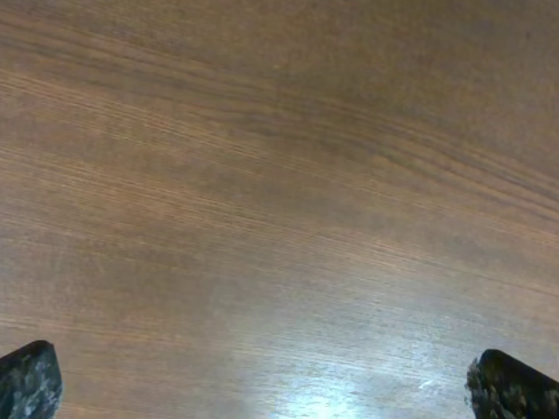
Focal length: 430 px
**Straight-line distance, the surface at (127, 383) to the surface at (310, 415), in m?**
0.154 meters.

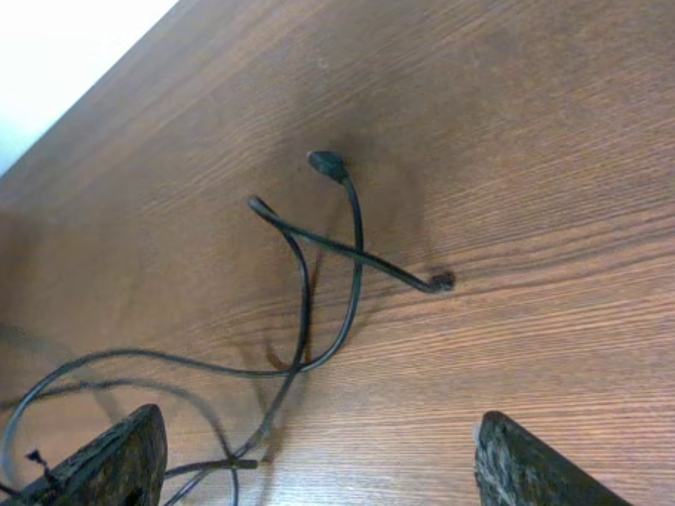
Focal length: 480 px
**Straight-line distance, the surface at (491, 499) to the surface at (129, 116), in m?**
0.637 meters.

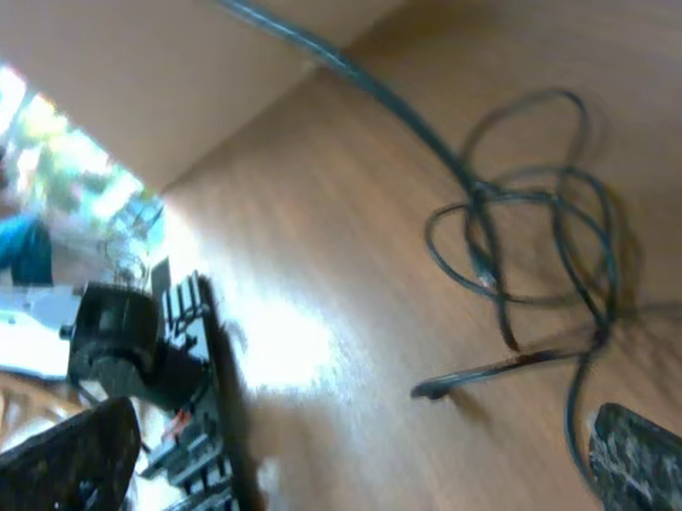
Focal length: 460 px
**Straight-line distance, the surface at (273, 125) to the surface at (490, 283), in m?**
0.591 meters.

